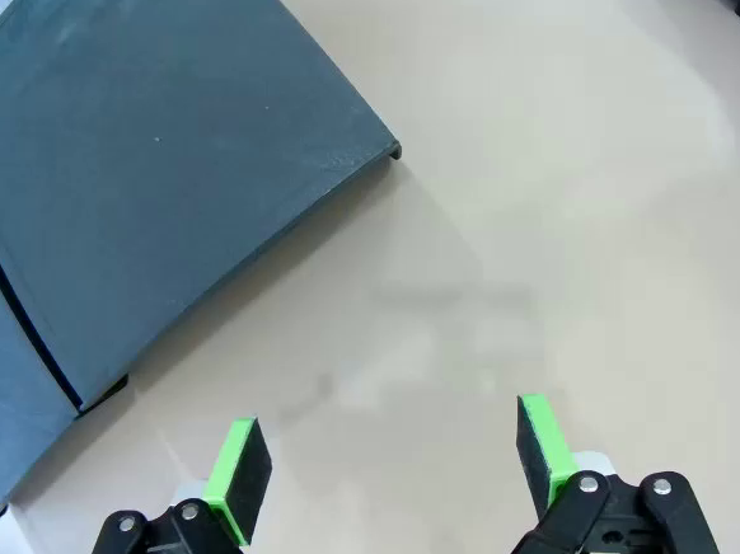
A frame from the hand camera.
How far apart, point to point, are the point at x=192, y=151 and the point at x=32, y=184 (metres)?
0.104 metres
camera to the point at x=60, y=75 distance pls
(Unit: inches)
7.7 inches
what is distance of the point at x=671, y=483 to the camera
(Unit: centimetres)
8.1 centimetres
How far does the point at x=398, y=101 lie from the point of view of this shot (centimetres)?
25.9 centimetres
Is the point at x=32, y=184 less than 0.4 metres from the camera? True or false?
true
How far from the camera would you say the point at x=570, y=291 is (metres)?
0.229 metres
